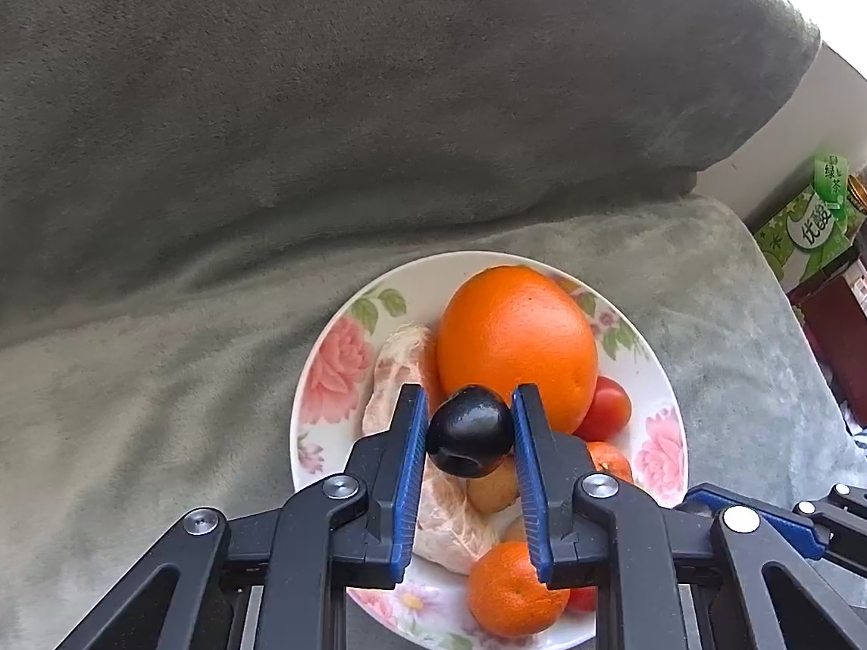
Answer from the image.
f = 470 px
Query: Width across the small dark round fruit at pixel (468, 442), please. (in millimeters)
Result: I'd say 21 millimetres.
Query: The grey blanket at pixel (195, 70) and the floral plate at pixel (426, 610): distance (millimeters)?
Result: The distance is about 208 millimetres.
Query: What is the Euclidean distance between the small dark round fruit at pixel (468, 442) and the cherry tomato at pixel (607, 415) (millimeters)?
Result: Close to 107 millimetres.
